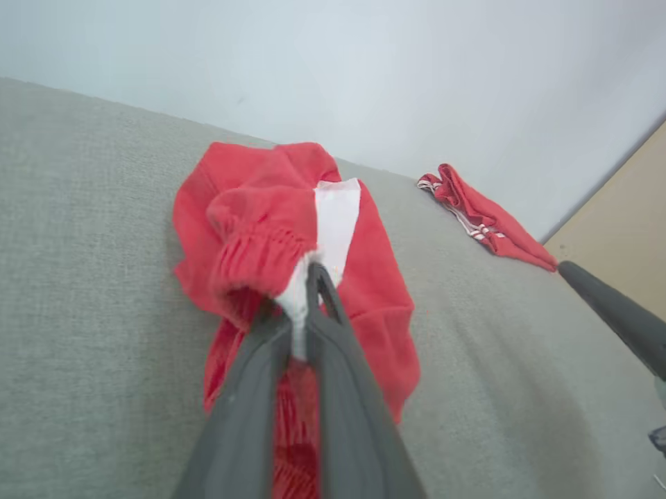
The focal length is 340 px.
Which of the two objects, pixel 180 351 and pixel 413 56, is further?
pixel 413 56

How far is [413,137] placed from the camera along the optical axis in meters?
0.762

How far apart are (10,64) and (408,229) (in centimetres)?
54.9

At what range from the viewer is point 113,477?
0.358 ft

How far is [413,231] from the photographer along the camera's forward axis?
0.387m

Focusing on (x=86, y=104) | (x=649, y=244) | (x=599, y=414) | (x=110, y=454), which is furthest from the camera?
(x=649, y=244)

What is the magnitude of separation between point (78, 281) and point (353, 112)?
0.604m

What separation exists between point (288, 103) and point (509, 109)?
1.791 feet

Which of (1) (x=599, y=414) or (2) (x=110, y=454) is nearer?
(2) (x=110, y=454)

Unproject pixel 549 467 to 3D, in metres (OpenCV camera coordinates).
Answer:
(0.150, 0.151, 0.233)

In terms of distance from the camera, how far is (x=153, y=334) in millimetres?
152

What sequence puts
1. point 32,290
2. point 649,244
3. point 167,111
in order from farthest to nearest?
point 649,244 → point 167,111 → point 32,290

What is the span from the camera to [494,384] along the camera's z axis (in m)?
0.264

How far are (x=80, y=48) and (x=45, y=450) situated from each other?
0.516 metres

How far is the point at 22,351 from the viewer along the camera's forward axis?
11.8 centimetres

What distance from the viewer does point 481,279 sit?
383mm

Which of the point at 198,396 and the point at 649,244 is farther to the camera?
the point at 649,244

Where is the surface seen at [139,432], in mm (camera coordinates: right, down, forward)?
(-78, 75, 123)

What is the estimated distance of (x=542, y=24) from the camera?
714mm

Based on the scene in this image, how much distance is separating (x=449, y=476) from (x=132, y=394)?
0.575 ft

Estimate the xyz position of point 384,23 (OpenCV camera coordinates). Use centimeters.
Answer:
(8.6, -38.1, 57.7)

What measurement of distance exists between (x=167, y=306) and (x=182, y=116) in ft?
1.507

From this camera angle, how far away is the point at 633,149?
1152 mm
